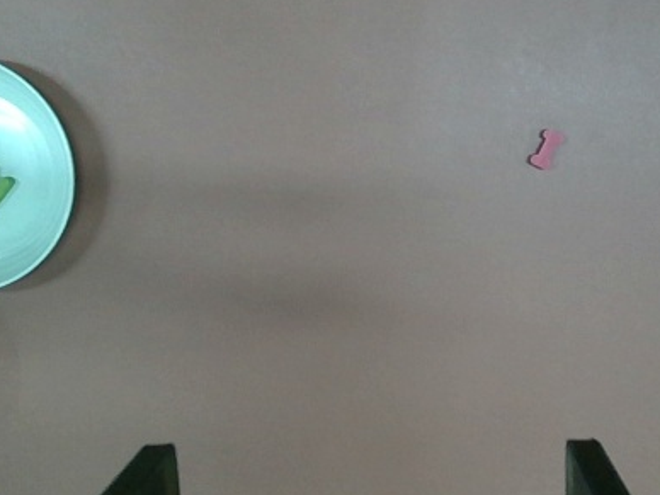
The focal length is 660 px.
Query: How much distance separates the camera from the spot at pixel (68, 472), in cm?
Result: It's roughly 64.0 centimetres from the lens.
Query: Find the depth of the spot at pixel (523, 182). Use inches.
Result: Maybe 21.1 inches.
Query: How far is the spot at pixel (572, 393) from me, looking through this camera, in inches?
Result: About 22.1 inches from the camera.
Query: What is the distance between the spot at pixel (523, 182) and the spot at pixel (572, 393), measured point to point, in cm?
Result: Roughly 19.1 centimetres.
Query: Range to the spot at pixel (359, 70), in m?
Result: I'd say 0.541 metres.
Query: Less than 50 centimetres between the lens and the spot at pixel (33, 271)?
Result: no
